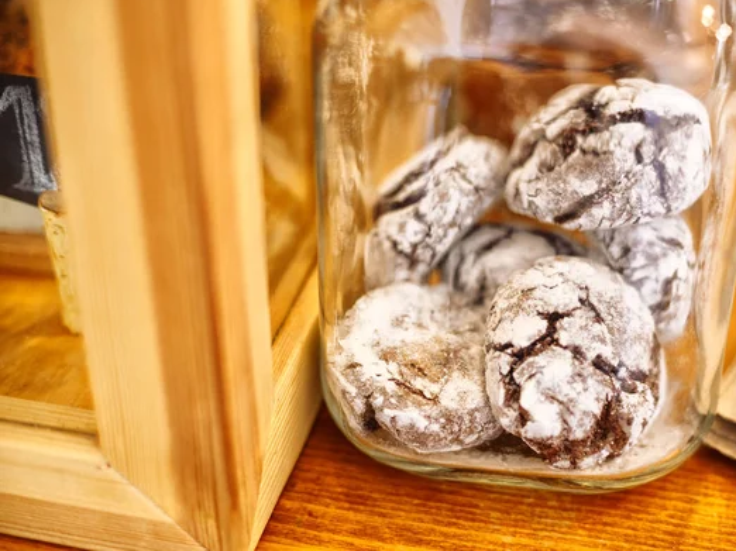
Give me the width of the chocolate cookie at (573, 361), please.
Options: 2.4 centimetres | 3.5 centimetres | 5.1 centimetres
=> 5.1 centimetres
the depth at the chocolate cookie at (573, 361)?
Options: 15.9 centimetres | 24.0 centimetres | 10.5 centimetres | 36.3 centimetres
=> 36.3 centimetres
